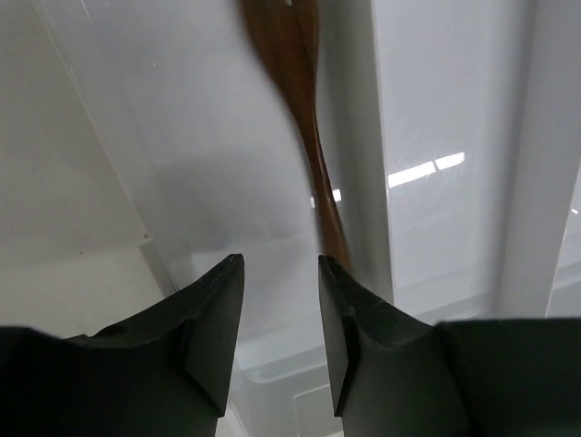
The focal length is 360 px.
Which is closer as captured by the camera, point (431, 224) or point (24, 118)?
point (24, 118)

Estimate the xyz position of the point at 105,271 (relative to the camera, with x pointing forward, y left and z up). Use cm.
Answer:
(15.4, 8.0, -2.3)

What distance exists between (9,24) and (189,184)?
71mm

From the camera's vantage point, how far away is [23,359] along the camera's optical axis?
0.116 ft

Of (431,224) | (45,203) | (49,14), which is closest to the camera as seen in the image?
(49,14)

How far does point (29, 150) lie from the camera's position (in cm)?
12.6

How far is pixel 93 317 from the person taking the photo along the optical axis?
6.47 inches

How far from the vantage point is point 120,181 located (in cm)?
13.6

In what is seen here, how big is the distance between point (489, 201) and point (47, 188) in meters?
0.192

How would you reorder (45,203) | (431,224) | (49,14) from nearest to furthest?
1. (49,14)
2. (45,203)
3. (431,224)

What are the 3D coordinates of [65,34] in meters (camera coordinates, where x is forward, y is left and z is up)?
(0.110, 0.069, 0.056)

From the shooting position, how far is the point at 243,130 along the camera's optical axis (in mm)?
134

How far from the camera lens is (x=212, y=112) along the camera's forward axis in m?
0.128

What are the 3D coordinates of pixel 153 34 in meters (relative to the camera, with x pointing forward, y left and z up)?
(0.113, 0.043, 0.058)

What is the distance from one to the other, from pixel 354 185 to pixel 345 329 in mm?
87

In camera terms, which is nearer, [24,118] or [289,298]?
[24,118]

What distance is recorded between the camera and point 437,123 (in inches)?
5.86

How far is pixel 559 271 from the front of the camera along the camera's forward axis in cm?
21.2

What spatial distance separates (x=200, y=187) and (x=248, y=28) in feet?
0.193

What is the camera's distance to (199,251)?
155 mm

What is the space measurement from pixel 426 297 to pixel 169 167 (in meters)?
0.150

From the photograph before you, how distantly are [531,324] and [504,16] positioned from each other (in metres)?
0.143
